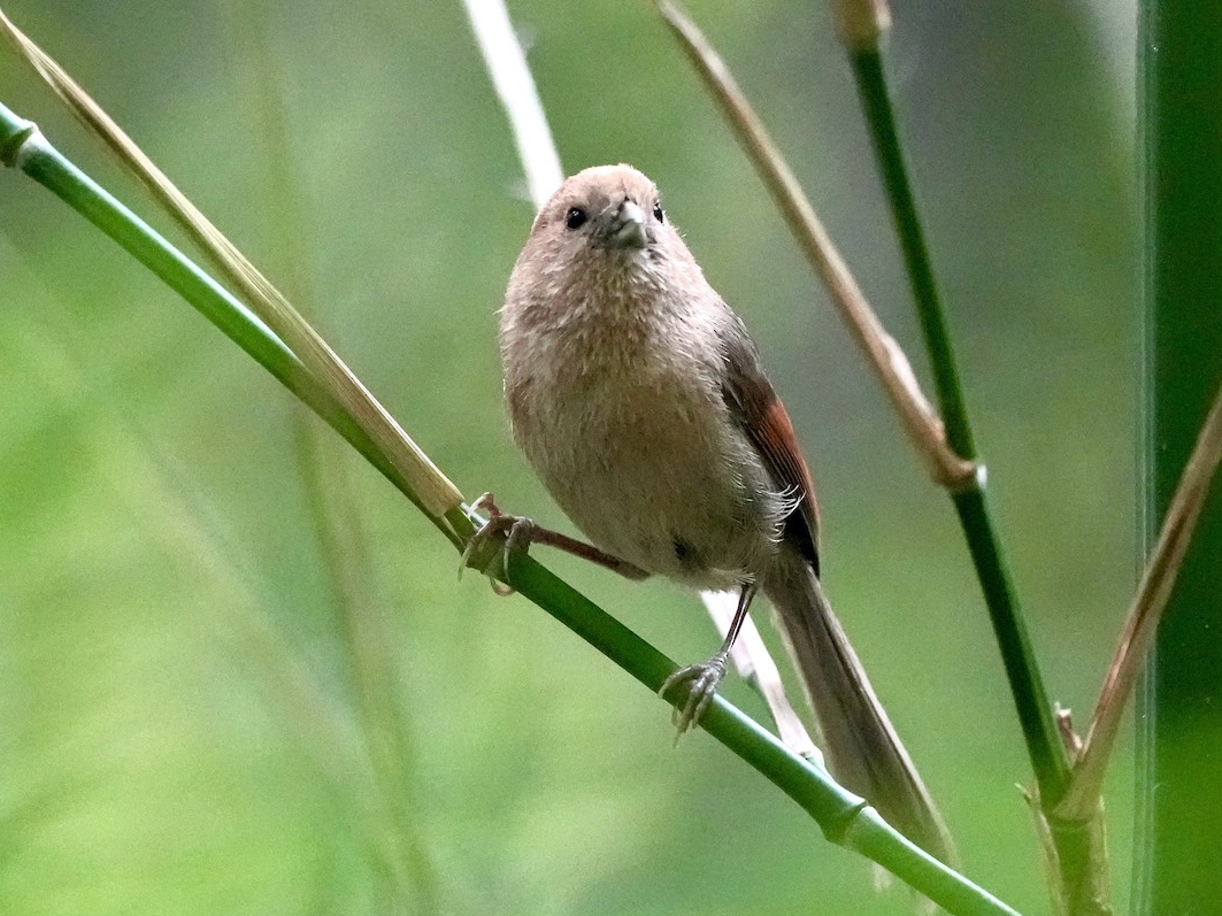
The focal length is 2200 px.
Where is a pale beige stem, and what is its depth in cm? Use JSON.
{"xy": [1162, 572], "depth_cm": 29.8}
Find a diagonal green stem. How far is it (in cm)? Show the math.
Pixel: (962, 441)
Edge pixels: (863, 49), (1057, 800)
Span in pixels = √((1057 − 863)² + (800 − 49)²) = 776 px
Actual span ≈ 10.7 cm
Depth = focal length × actual span ÷ span in pixels = 2200 × 10.7 ÷ 776 = 30.3 cm
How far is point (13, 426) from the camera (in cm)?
34.0
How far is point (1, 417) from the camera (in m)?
0.34
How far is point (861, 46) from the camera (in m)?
0.28
